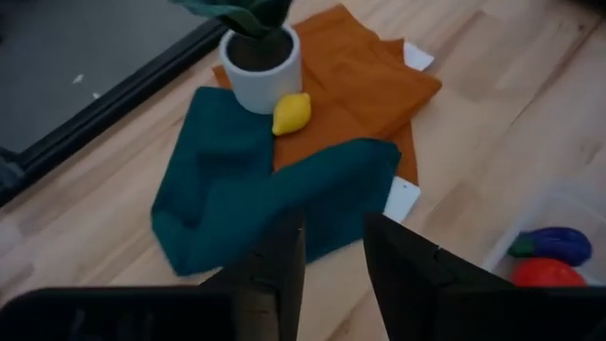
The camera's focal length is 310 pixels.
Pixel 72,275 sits 34.8 cm from the camera.
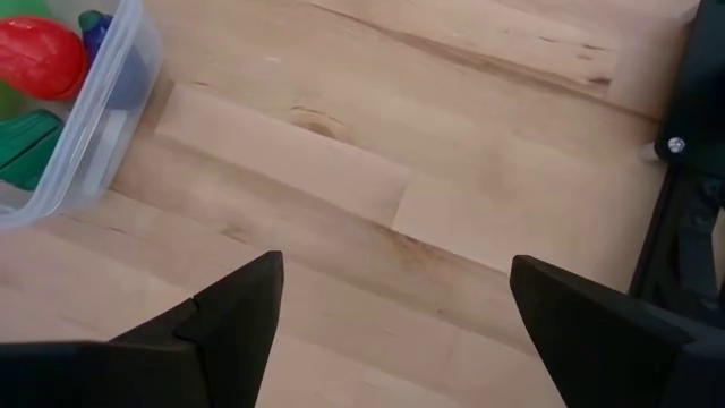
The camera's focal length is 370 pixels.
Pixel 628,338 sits 6.8 cm from the camera.
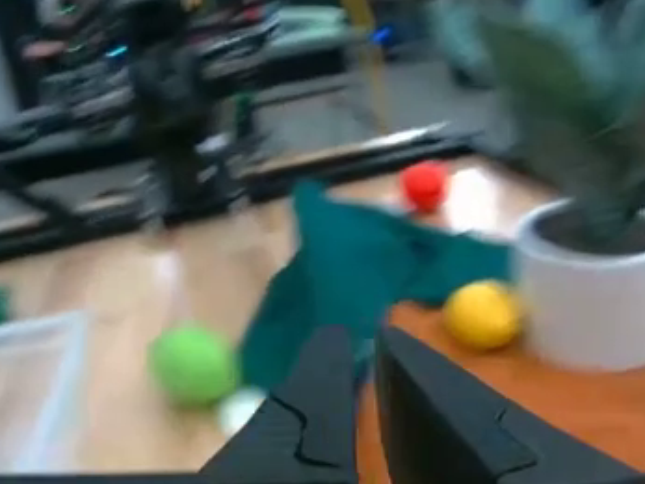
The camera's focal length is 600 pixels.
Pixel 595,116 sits 30.7 cm from the camera.
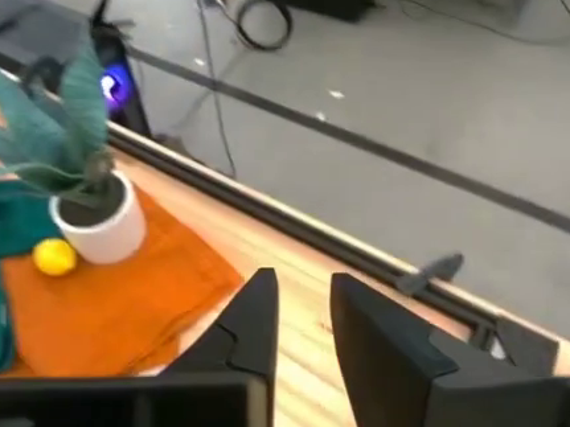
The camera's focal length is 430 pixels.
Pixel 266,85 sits 213.2 cm from the camera.
